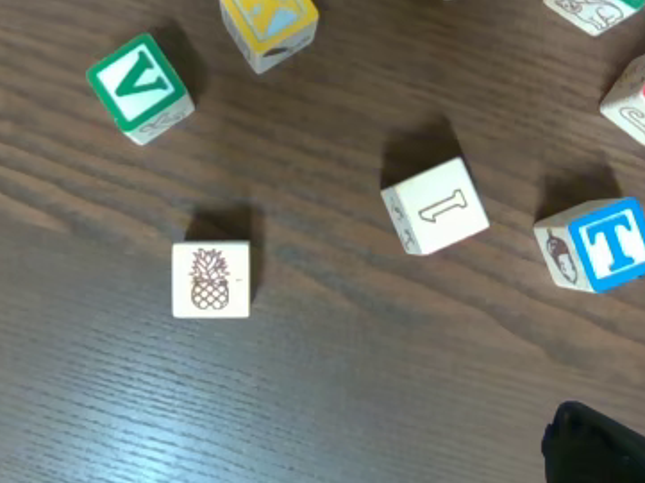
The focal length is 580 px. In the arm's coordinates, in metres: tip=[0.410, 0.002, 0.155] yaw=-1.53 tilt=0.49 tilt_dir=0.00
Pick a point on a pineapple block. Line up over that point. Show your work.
Pineapple block: at (211, 262)
Where the gripper would land: (250, 321)
Gap right in the image ≈ -0.015 m
Gap up in the image ≈ 0.027 m
Image right, in the arm's axes = (cos(yaw), sin(yaw)) = (cos(-1.53), sin(-1.53)) = (0.041, -0.999)
Image up, in the arm's axes = (-sin(yaw), cos(yaw)) = (0.999, 0.041)
Move = gap right × image right + gap up × image up = -0.015 × (0.041, -0.999) + 0.027 × (0.999, 0.041) = (0.026, 0.016) m
New position = tip + move = (0.410, 0.002) + (0.026, 0.016) = (0.436, 0.018) m
Distance to move = √(0.026² + 0.016²) = 0.031 m
Lined up already (within 0.02 m)? 0.031 ≥ 0.02, so no
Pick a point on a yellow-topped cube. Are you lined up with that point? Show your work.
Yellow-topped cube: at (270, 16)
Where the gripper would land: (250, 321)
Gap right in the image ≈ 0.007 m
Gap up in the image ≈ 0.124 m
Image right, in the arm's axes = (cos(yaw), sin(yaw)) = (cos(-1.53), sin(-1.53)) = (0.041, -0.999)
Image up, in the arm's axes = (-sin(yaw), cos(yaw)) = (0.999, 0.041)
Move = gap right × image right + gap up × image up = 0.007 × (0.041, -0.999) + 0.124 × (0.999, 0.041) = (0.124, -0.002) m
New position = tip + move = (0.410, 0.002) + (0.124, -0.002) = (0.534, 0.000) m
Distance to move = √(0.124² + (-0.002)²) = 0.124 m
Lined up (within 0.02 m)? 0.124 ≥ 0.02, so no
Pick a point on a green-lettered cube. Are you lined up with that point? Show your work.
Green-lettered cube: at (136, 81)
Where the gripper would land: (250, 321)
Gap right in the image ≈ -0.046 m
Gap up in the image ≈ 0.097 m
Image right, in the arm's axes = (cos(yaw), sin(yaw)) = (cos(-1.53), sin(-1.53)) = (0.041, -0.999)
Image up, in the arm's axes = (-sin(yaw), cos(yaw)) = (0.999, 0.041)
Move = gap right × image right + gap up × image up = -0.046 × (0.041, -0.999) + 0.097 × (0.999, 0.041) = (0.095, 0.050) m
New position = tip + move = (0.410, 0.002) + (0.095, 0.050) = (0.505, 0.052) m
Distance to move = √(0.095² + 0.050²) = 0.107 m
Lined up (within 0.02 m)? 0.107 ≥ 0.02, so no
